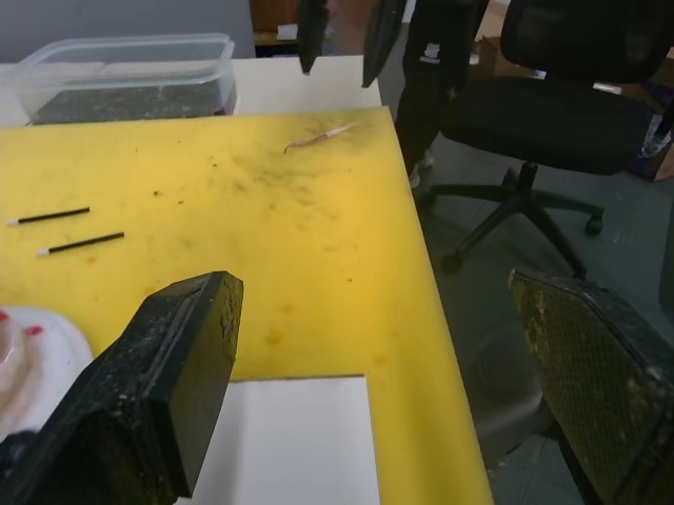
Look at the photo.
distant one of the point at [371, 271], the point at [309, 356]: point at [371, 271]
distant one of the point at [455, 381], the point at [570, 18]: point at [570, 18]
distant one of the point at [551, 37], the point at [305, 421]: point at [551, 37]
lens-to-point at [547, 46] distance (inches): 41
